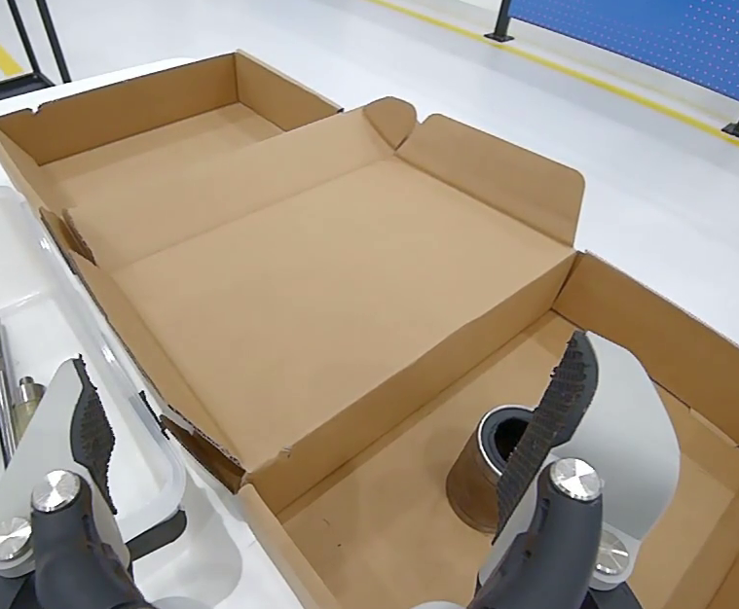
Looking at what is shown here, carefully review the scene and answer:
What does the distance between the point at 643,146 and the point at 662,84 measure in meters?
0.697

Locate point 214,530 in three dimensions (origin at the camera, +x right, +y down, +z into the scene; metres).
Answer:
(-0.097, 0.139, 0.272)

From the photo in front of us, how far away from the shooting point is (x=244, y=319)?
31.5 cm

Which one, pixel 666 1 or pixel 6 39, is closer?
pixel 666 1

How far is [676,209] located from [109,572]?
7.137ft

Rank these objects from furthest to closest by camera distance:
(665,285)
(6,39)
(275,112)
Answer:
(6,39) → (665,285) → (275,112)

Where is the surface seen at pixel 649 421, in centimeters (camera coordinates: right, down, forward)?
(5.1, 2.2, 8.8)

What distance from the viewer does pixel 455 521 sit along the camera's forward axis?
0.291m

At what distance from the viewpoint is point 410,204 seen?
1.401 ft

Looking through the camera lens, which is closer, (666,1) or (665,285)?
(665,285)

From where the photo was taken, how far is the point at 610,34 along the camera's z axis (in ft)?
8.636

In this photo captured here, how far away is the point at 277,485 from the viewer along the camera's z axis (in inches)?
10.34

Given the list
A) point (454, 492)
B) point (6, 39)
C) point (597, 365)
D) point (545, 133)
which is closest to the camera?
point (597, 365)

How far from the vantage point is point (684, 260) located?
1640 mm

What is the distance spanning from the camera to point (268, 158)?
0.441 metres

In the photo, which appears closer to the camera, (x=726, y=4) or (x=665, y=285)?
(x=665, y=285)

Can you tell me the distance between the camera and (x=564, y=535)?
72mm

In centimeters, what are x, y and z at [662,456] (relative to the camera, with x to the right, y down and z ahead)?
(5.1, 2.7, 8.5)

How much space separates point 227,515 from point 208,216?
24.0 cm

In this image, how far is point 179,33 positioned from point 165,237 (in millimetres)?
2959

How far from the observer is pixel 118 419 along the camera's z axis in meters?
0.310

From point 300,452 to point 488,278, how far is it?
191 millimetres

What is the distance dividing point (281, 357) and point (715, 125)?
111.55 inches
